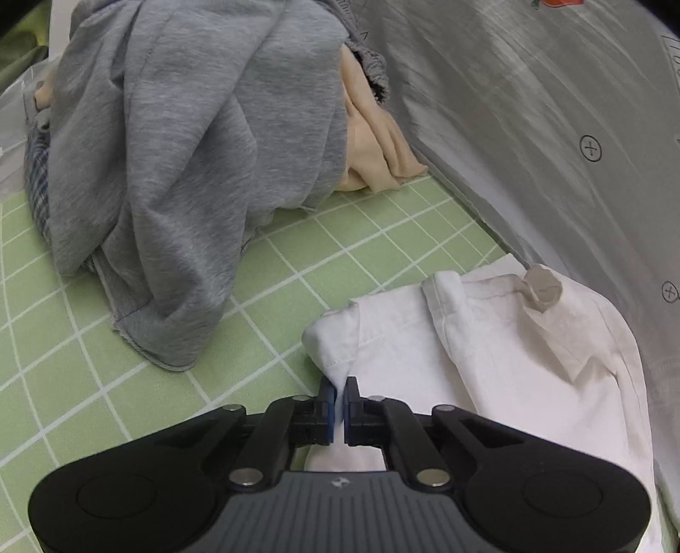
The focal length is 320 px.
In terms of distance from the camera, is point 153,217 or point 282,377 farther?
point 282,377

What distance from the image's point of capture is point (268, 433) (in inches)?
3.09

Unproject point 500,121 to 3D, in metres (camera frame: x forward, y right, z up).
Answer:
(0.281, 0.184, 0.214)

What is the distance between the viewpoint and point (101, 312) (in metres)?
0.145

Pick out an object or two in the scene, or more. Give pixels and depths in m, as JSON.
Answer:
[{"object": "green grid mat", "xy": [127, 383], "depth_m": 0.133}, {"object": "grey garment", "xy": [191, 149], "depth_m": 0.103}, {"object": "grey printed sheet", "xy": [552, 106], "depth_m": 0.225}]

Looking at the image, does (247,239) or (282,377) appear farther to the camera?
(247,239)

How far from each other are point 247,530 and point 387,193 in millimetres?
304

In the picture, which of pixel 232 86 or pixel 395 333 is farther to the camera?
pixel 395 333

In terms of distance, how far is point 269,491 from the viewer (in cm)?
5.5

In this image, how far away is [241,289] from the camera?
18.7 centimetres

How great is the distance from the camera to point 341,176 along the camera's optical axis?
20.2 cm

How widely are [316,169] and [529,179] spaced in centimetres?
26.3

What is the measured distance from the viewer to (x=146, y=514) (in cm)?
4.2

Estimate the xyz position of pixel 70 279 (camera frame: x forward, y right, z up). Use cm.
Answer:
(14.4, -16.8, 1.8)

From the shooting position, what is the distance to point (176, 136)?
98 mm

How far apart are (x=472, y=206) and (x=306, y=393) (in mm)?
299

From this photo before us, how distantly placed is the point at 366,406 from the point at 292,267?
124mm

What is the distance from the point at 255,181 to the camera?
150 millimetres
